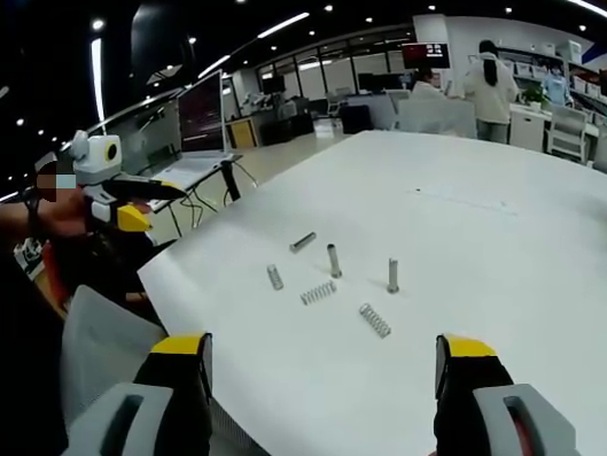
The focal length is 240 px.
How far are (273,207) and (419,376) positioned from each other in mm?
518

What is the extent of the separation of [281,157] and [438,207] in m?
3.668

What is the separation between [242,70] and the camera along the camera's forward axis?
5.214 meters

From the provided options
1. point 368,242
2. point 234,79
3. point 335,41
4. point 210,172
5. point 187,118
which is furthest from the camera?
point 234,79

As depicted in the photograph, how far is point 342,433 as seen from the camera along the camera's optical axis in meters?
0.175

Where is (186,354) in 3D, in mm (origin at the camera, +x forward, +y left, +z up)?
(83, 50, -52)

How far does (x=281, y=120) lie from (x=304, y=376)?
5.510m

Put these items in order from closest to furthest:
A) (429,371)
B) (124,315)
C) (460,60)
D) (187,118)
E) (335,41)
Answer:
(429,371) → (124,315) → (187,118) → (460,60) → (335,41)

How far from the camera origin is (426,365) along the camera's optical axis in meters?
0.213

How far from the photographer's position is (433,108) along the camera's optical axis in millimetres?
1078

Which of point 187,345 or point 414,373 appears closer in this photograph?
point 187,345

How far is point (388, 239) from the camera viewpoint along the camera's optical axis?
41.6 centimetres

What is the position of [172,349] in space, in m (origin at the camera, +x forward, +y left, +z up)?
(0.085, 0.058, -0.052)

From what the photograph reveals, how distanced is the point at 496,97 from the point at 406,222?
7.460ft

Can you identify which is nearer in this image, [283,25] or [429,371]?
[429,371]

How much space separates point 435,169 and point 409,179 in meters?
0.113

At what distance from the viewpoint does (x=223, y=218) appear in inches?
25.48

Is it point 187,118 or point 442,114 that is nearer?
point 187,118

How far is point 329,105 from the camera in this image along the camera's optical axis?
5.121 meters

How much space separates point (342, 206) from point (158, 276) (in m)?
0.460

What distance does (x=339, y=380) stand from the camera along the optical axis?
0.752 feet

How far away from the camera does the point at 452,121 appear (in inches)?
41.15

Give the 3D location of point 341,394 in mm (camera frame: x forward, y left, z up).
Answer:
(215, -38, -179)
